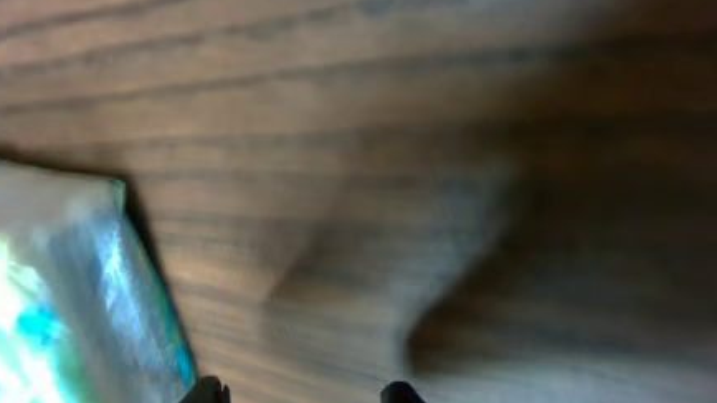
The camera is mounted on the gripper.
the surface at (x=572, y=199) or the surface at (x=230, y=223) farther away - the surface at (x=230, y=223)
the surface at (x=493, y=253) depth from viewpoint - 3.1 inches
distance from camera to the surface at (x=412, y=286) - 3.4 inches
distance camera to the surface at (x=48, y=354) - 3.7 inches
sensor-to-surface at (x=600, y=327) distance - 3.1 inches
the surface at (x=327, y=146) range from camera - 3.1 inches
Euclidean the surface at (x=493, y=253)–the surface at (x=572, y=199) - 0.6 inches
